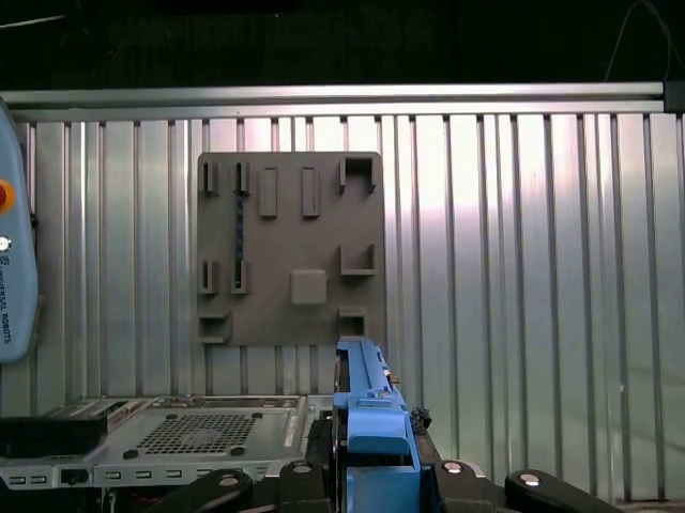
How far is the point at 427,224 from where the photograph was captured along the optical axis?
48.5 cm

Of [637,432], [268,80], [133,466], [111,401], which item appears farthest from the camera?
[268,80]

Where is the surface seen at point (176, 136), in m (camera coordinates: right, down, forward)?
(-0.188, -0.144, 0.482)

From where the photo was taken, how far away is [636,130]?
0.494 meters

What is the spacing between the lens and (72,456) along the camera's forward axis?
1.039 ft

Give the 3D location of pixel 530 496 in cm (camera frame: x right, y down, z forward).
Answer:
(4.6, 5.7, 10.2)

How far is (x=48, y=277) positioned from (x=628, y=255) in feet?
2.186

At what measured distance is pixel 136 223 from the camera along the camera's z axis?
479 millimetres

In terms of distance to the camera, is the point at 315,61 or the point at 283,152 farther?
the point at 315,61

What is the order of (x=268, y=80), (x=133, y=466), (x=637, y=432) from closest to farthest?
(x=133, y=466) < (x=637, y=432) < (x=268, y=80)

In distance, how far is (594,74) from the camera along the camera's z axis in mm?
1315

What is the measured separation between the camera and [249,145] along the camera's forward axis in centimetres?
48.2

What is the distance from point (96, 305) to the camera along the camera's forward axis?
1.554ft

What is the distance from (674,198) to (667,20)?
1.270 meters

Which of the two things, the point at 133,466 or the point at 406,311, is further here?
the point at 406,311

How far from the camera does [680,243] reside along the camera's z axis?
0.491 m

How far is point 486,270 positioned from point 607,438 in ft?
0.788

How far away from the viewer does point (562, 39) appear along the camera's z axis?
131.4cm

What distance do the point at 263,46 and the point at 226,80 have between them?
0.156 meters

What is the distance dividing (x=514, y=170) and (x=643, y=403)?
31.0 centimetres

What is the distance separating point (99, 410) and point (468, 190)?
45.9 cm

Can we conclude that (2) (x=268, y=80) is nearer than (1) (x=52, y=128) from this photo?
No

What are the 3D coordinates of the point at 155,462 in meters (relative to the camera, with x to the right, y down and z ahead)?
(-0.136, 0.146, 0.307)
